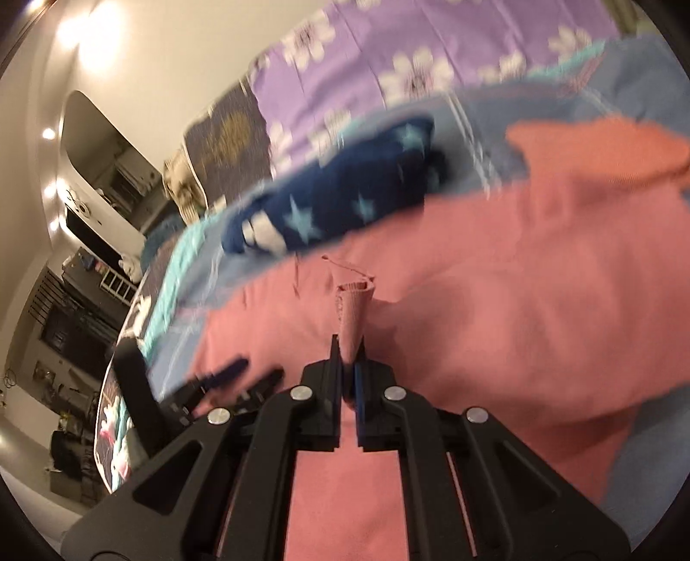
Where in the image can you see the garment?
[354, 311]

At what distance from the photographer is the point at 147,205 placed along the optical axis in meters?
2.90

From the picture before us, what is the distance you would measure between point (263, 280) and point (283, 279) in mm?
50

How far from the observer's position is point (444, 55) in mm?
548

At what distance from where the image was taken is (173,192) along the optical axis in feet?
3.92

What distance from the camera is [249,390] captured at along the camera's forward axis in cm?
19.8

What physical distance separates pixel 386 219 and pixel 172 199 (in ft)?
5.22

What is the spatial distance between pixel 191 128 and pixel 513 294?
147.1 cm

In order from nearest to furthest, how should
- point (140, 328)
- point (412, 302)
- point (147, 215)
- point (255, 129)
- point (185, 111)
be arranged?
point (412, 302), point (140, 328), point (255, 129), point (185, 111), point (147, 215)

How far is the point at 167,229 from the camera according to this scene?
1.08 meters

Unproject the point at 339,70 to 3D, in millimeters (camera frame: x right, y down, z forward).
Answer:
(-20, -672, 694)

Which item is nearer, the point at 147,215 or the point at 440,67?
the point at 440,67

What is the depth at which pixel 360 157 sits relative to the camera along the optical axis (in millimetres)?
251

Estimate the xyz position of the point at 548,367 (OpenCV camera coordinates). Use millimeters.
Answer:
(106, 49, 102)

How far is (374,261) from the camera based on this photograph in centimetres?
24.0

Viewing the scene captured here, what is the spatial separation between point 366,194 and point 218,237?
21.80 inches

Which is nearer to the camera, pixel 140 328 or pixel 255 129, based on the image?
pixel 140 328

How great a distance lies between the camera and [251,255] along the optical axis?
0.46 metres
